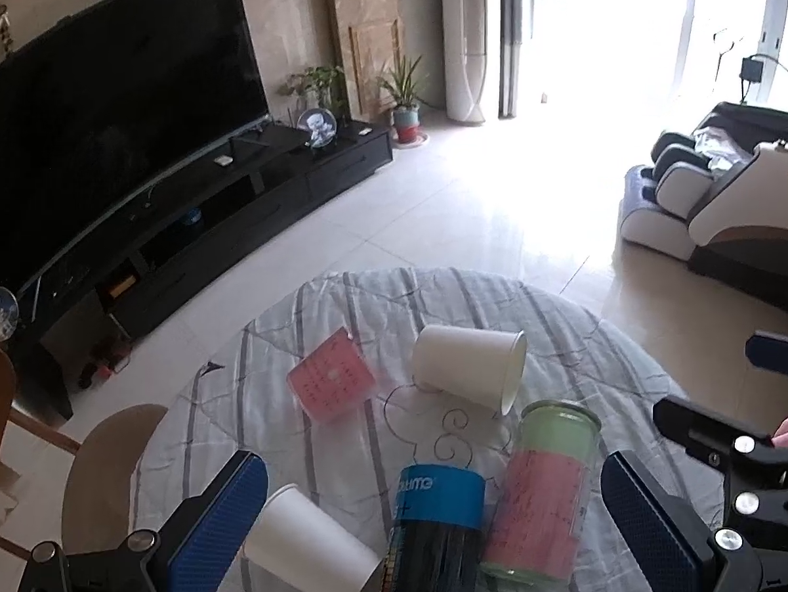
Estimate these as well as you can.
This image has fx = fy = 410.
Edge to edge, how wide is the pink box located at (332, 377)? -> approx. 6.5 centimeters
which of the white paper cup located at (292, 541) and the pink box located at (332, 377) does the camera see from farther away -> the pink box
